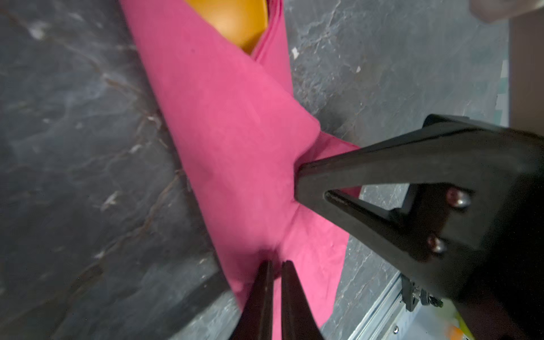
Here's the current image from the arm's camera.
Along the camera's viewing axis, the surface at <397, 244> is 8.8 cm out.
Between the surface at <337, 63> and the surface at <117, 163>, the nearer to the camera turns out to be the surface at <117, 163>.
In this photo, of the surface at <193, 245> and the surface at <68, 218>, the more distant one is the surface at <193, 245>.
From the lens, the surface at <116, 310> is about 7.2 cm away.
